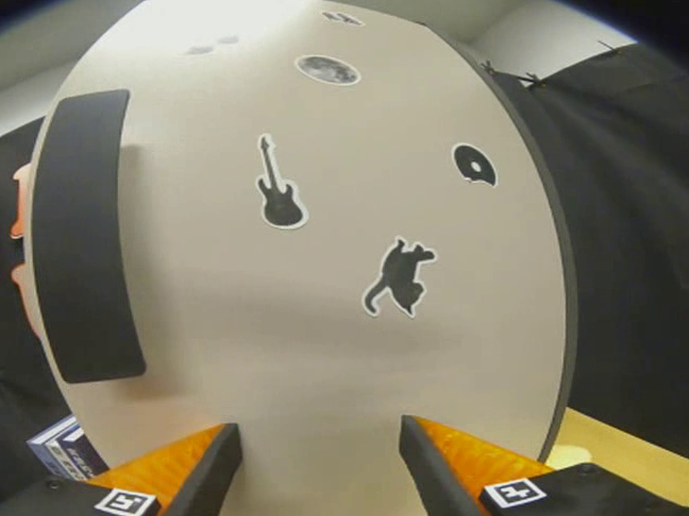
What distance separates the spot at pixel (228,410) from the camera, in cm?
14.1cm.
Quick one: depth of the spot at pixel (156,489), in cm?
7.1cm.
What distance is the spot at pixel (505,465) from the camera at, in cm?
8.8cm.
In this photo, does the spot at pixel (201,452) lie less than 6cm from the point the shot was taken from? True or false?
False.
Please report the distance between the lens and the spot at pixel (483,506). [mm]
65mm.
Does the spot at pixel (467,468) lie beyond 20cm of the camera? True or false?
False.
